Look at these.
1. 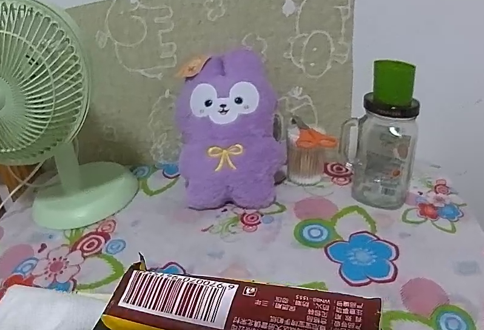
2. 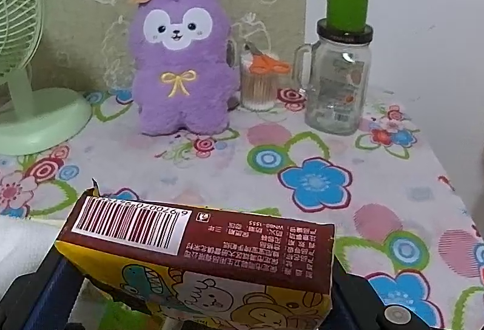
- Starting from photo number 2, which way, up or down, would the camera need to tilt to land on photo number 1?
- Up.
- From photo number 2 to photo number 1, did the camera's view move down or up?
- Up.
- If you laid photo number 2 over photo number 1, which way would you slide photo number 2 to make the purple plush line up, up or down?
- Down.
